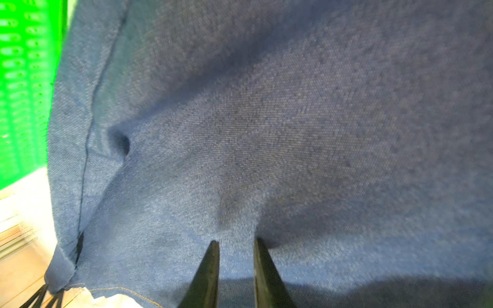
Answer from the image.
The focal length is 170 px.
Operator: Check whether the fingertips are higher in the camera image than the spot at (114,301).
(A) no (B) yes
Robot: B
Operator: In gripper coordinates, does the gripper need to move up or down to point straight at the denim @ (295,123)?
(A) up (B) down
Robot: A
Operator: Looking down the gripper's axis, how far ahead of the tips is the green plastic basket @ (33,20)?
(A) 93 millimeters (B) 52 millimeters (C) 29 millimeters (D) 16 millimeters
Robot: B
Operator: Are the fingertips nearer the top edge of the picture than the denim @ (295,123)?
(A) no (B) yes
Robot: A
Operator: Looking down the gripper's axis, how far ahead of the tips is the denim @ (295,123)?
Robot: 7 millimeters
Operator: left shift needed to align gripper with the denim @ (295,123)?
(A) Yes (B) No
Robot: B
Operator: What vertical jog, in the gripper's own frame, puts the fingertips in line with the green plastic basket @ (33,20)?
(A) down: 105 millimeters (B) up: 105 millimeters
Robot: B
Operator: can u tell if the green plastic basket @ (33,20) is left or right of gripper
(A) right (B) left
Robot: B
